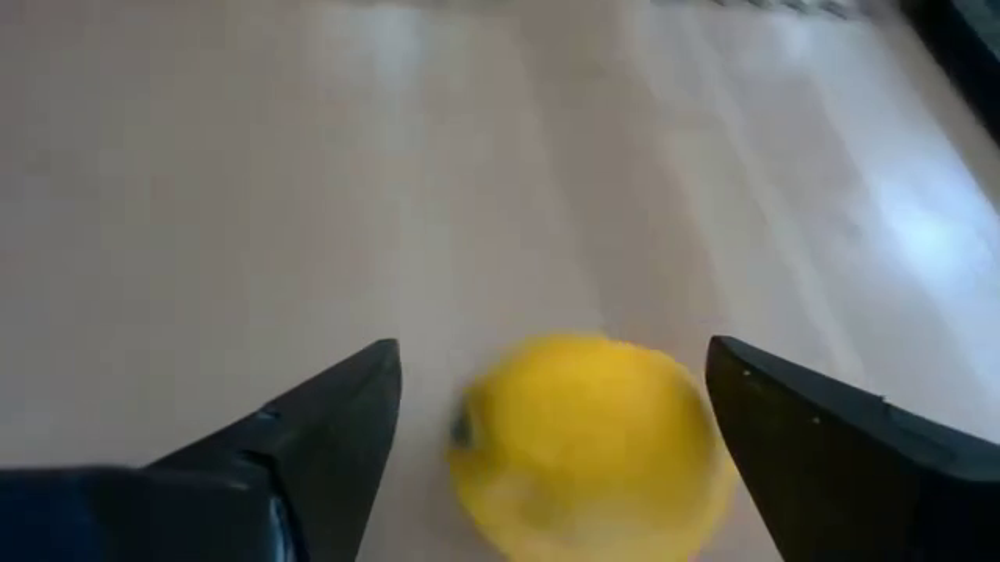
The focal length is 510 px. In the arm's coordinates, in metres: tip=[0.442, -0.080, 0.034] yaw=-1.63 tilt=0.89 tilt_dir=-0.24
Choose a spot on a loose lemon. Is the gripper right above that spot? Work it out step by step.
Loose lemon: at (591, 445)
Where the gripper would land: (548, 365)
Error right in the image ~ 0.003 m
Error up in the image ~ -0.019 m
Image right, in the arm's axes = (cos(yaw), sin(yaw)) = (cos(-1.63), sin(-1.63)) = (-0.059, -0.998)
Image up, in the arm's axes = (-sin(yaw), cos(yaw)) = (0.998, -0.059)
Move = error right * image right + error up * image up = 0.003 * (-0.059, -0.998) + (-0.019) * (0.998, -0.059) = (-0.019, -0.002) m
Goal = tip + move = (0.442, -0.080) + (-0.019, -0.002) = (0.423, -0.082) m
Distance to move = sqrt((-0.019)**2 + (-0.002)**2) = 0.019 m
Lined up (within 0.02 m)? 0.019 < 0.02, so yes
